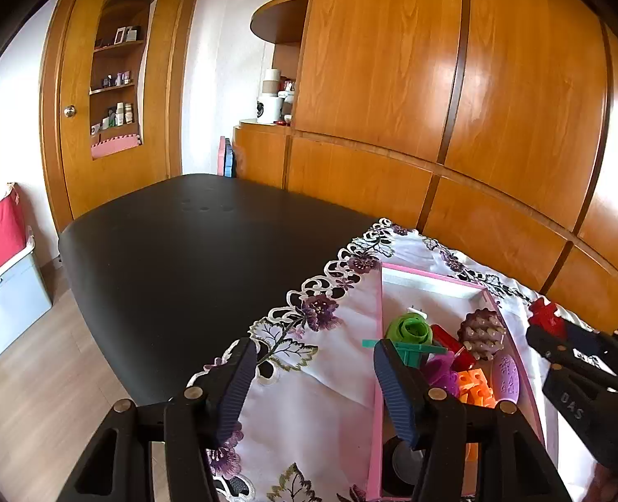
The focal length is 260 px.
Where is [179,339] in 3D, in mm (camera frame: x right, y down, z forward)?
(-140, 92, 236)

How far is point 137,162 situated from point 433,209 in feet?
5.674

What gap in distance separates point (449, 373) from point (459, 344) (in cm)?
6.3

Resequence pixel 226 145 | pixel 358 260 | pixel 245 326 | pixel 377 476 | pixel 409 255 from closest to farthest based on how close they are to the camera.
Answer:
pixel 377 476 → pixel 245 326 → pixel 358 260 → pixel 409 255 → pixel 226 145

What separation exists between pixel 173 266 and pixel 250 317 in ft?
0.539

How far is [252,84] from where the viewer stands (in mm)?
1126

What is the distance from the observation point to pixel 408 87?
1.442ft

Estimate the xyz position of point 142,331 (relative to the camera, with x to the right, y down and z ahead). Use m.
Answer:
(-0.193, 0.088, 0.238)

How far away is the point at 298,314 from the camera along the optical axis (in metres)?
0.291

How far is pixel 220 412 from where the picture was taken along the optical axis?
0.064m

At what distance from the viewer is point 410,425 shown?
0.062 meters

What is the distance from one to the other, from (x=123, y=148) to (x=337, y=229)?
65.60 inches

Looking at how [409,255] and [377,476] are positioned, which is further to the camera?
[409,255]

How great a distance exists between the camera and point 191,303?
0.286 m

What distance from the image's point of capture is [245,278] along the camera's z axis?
340mm

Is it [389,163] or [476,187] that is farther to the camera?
[389,163]

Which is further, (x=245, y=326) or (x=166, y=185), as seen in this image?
(x=166, y=185)

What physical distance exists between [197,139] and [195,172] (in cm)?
24.3

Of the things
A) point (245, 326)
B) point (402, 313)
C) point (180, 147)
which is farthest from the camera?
point (180, 147)

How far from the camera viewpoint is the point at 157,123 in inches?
53.01

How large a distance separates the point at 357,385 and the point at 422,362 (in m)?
0.065

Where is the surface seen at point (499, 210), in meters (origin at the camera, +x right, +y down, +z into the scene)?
(0.418, -0.101, 0.442)

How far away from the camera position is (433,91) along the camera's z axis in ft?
1.365
